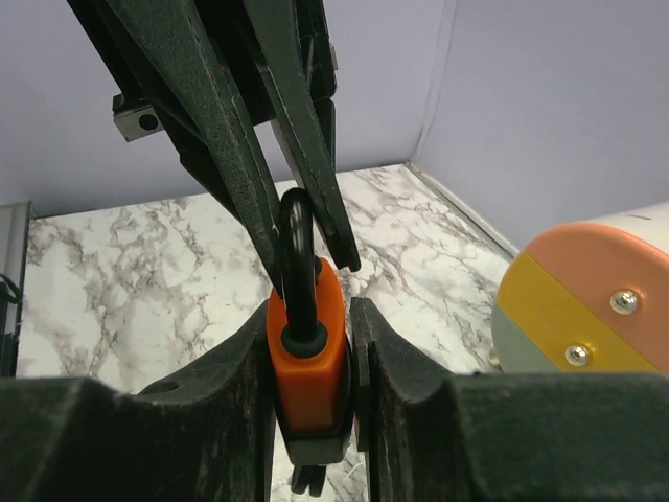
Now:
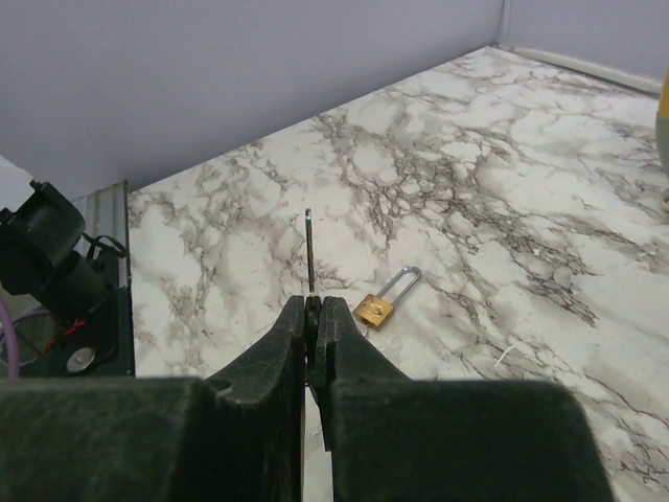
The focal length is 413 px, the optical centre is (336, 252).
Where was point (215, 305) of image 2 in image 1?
[110, 376]
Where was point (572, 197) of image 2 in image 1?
[431, 334]
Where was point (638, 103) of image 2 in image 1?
[494, 259]
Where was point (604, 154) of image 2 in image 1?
[462, 300]
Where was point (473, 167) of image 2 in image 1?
[365, 286]
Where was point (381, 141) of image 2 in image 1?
hidden
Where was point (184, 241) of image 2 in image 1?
[88, 294]
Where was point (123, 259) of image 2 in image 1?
[15, 304]
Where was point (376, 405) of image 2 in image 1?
on the gripper
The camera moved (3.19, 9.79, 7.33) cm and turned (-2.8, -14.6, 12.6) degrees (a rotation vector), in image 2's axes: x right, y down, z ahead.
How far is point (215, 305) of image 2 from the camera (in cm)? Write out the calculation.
Match in image 1: (110, 376)
Lens distortion: small
Corrected for the turn = (110, 376) rotated by (2.8, 14.6, -12.6) degrees = (260, 375)
Parallax in y = 375 - 305 = 70 px
Pixels from centre = 375 - 252 = 123 px
Depth = (focal length · move down - pixels from centre · move ahead) / parallax = (413 · 9.79 - 123 · 7.33) / 70 = (4043.27 - 901.59) / 70 = 3141.68 / 70 = 44.9 cm
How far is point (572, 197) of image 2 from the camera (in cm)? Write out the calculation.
Match in image 1: (431, 334)
Lens distortion: small
Corrected for the turn = (431, 334) rotated by (2.8, 14.6, -12.6) degrees = (565, 284)
Parallax in y = 284 - 197 = 87 px
Pixels from centre = 284 - 252 = 32 px
Depth = (focal length · move down - pixels from centre · move ahead) / parallax = (413 · 9.79 - 32 · 7.33) / 87 = (4043.27 - 234.56) / 87 = 3808.71 / 87 = 43.8 cm
